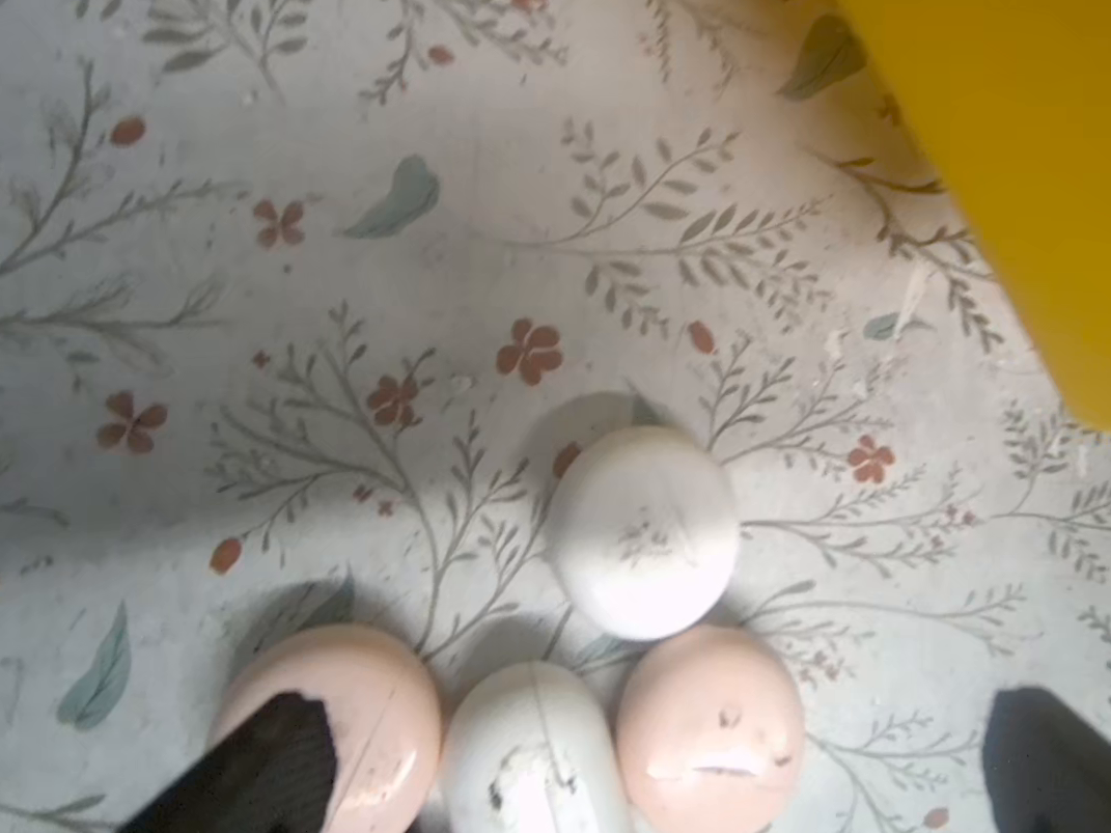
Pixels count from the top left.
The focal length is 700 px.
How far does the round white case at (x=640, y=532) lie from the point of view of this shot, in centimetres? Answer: about 16.7 centimetres
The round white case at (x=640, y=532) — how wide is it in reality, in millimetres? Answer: about 48 millimetres
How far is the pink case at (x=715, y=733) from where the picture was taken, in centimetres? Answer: about 16.9 centimetres
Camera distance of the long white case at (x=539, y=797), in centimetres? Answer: about 15.6 centimetres
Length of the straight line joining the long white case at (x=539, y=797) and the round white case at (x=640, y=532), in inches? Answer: about 2.3 inches
